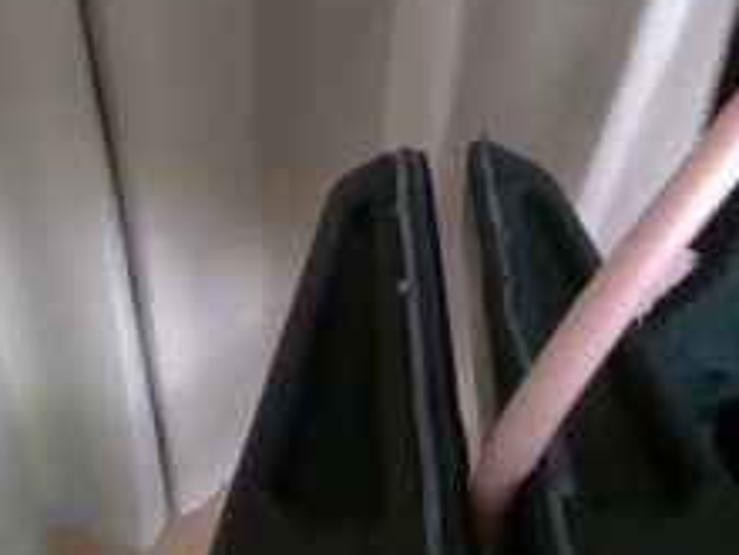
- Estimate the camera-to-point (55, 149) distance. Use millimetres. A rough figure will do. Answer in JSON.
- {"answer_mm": 808}
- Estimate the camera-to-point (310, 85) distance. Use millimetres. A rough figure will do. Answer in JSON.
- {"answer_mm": 898}
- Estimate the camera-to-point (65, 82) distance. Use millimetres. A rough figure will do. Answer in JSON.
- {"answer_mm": 758}
